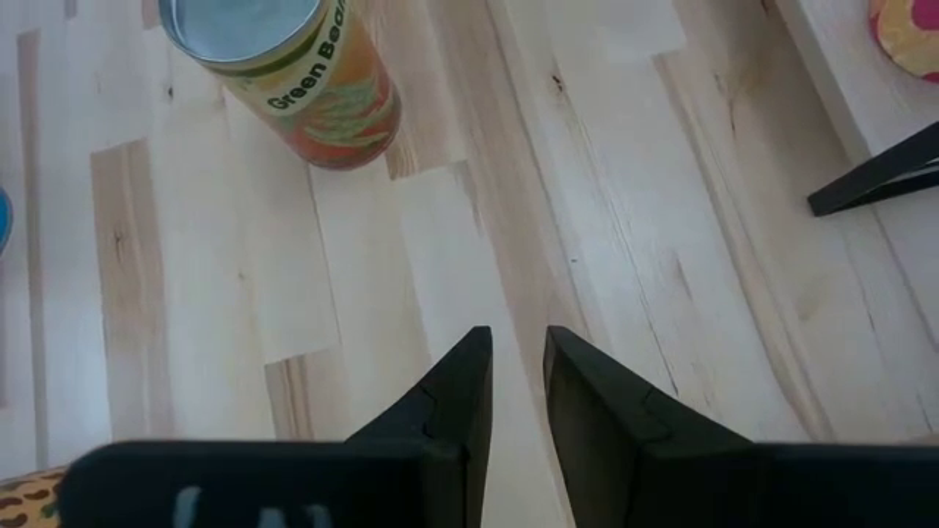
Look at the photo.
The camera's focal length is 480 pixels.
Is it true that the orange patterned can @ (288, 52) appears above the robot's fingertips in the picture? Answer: yes
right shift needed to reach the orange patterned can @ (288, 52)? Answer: no
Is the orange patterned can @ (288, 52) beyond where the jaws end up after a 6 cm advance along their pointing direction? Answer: yes
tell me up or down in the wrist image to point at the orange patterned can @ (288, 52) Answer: up
